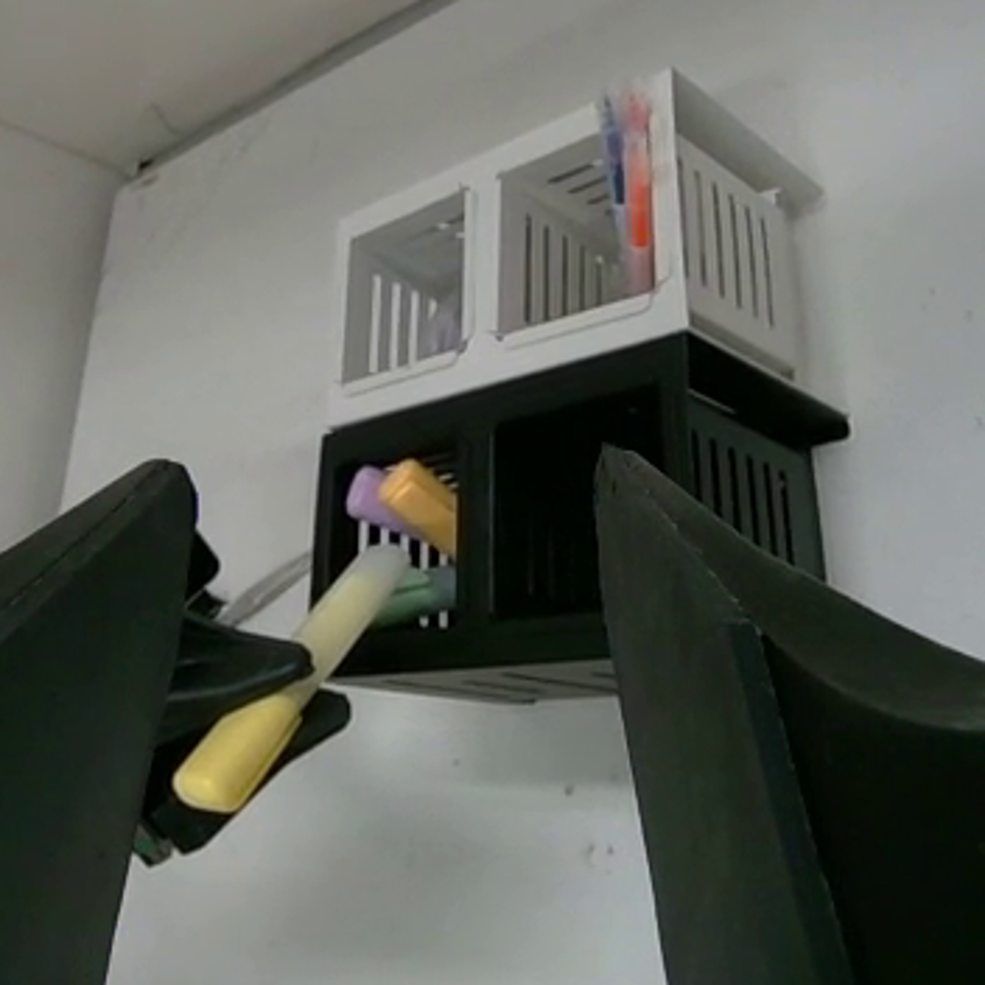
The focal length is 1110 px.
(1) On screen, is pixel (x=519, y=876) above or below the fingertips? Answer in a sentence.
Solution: In the picture, pixel (x=519, y=876) is below the fingertips.
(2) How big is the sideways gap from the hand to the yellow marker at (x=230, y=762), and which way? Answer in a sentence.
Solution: The lateral offset of the yellow marker at (x=230, y=762) from the gripper fingertips is 5.8 cm left.
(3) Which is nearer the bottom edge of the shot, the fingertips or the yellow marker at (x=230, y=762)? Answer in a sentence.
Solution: The yellow marker at (x=230, y=762) is nearer the bottom of the shot than the fingertips.
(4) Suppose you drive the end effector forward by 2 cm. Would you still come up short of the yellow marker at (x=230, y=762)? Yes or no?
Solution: yes
